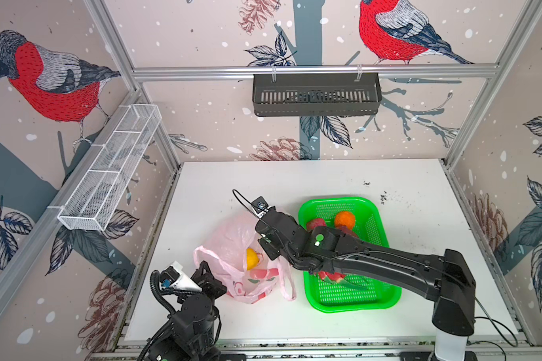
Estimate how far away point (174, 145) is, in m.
1.23
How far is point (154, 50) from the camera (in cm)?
93.1
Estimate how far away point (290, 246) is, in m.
0.56
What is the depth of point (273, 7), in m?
0.85
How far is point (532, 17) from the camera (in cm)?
82.7
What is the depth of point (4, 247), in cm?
56.5
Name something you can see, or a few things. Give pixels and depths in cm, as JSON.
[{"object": "white wire mesh shelf", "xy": [107, 170], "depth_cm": 79.7}, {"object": "black hanging wire basket", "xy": [297, 94], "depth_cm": 110.4}]
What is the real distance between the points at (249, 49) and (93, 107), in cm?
49.6
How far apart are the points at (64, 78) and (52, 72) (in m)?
0.04
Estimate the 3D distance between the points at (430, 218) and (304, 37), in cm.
77.0
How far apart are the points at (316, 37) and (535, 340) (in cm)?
112.0
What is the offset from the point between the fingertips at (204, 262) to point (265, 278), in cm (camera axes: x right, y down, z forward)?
15.2, 6.4, 6.6
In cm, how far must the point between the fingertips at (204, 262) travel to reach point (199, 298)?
19.2
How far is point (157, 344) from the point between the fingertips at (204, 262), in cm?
22.5
